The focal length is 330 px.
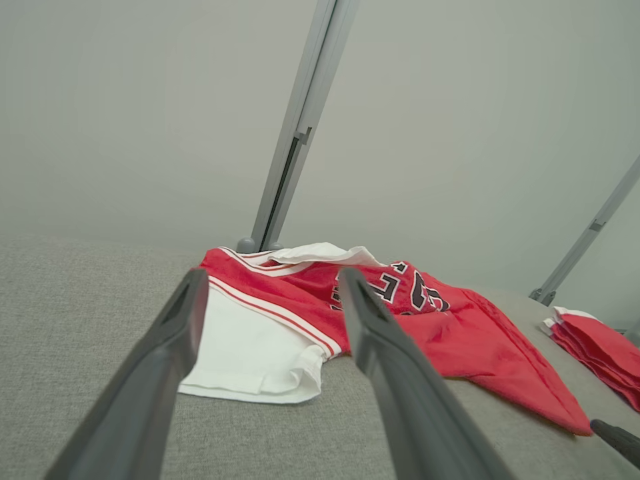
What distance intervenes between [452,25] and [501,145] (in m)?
0.320

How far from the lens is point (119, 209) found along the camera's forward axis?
606 millimetres

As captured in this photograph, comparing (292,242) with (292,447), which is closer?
(292,447)

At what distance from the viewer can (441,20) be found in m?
0.654

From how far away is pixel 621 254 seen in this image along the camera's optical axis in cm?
123.0

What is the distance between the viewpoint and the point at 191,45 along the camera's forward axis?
52.5cm

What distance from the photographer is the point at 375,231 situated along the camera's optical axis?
0.851 m

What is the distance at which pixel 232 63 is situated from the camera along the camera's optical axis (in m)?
0.560

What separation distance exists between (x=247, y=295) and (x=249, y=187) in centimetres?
41.7

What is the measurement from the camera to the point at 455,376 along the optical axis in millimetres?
307

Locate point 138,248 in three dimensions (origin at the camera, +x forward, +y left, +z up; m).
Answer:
(0.344, 0.202, -0.009)

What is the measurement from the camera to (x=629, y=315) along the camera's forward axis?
4.601 feet

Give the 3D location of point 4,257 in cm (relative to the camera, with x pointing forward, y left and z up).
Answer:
(25.3, 27.9, -1.5)

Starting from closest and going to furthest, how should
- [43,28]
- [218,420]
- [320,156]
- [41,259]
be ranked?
1. [218,420]
2. [41,259]
3. [43,28]
4. [320,156]

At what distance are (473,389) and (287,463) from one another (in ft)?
0.646

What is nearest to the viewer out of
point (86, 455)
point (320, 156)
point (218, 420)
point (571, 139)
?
point (86, 455)

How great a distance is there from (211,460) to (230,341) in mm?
90

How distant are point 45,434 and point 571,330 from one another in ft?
1.888

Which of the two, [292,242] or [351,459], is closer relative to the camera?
[351,459]

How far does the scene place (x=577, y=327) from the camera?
1.509 feet

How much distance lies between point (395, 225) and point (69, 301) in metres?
0.744

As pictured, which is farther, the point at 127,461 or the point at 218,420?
the point at 218,420

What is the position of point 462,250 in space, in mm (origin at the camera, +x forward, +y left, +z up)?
(994, -407, -31)
